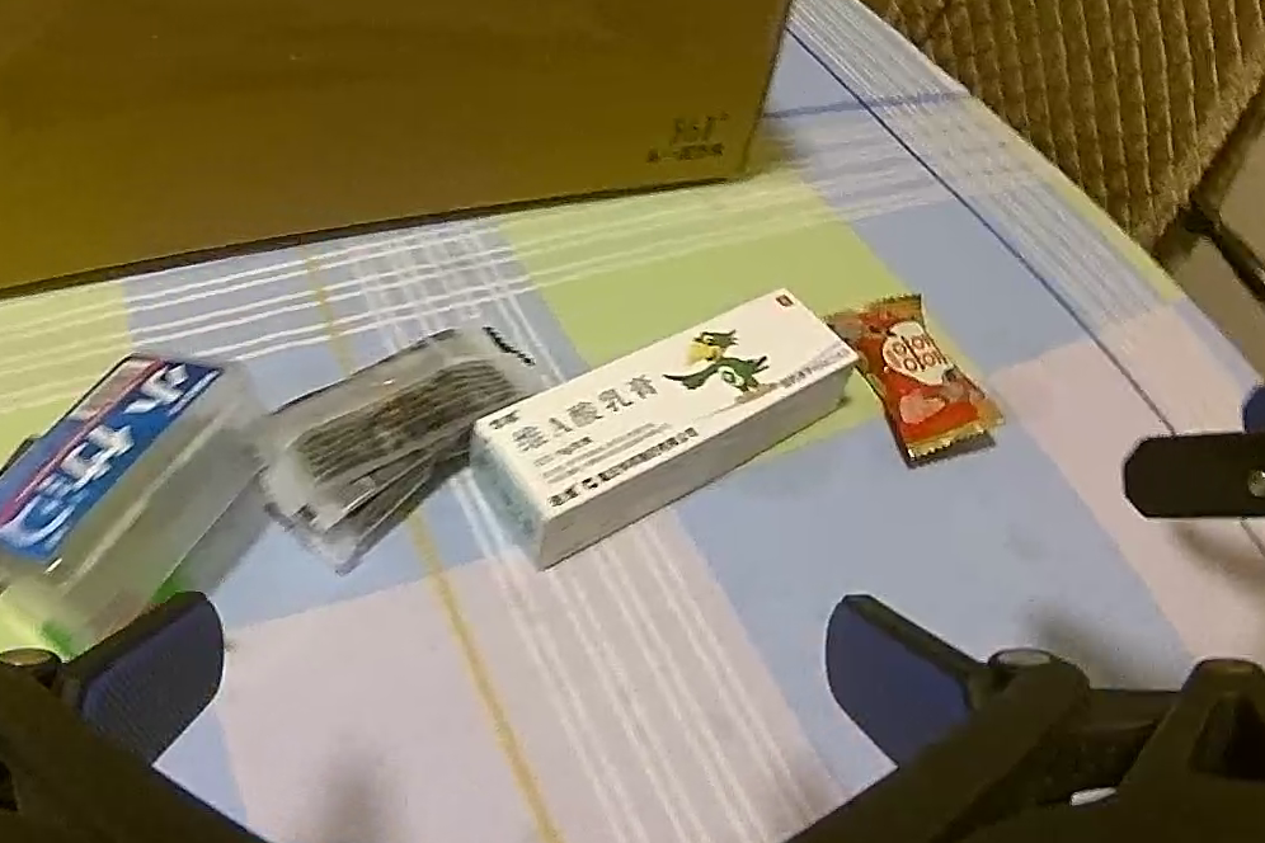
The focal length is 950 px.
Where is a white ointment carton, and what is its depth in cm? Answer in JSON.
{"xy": [659, 424], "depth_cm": 27.0}
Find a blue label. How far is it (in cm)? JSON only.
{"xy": [107, 475], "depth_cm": 21.8}
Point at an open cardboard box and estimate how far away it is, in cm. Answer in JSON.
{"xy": [323, 50], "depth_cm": 28.4}
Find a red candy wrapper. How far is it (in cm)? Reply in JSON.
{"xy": [913, 373], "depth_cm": 30.8}
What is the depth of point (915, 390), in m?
0.305
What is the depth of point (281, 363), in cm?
30.7
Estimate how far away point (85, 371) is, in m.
0.295
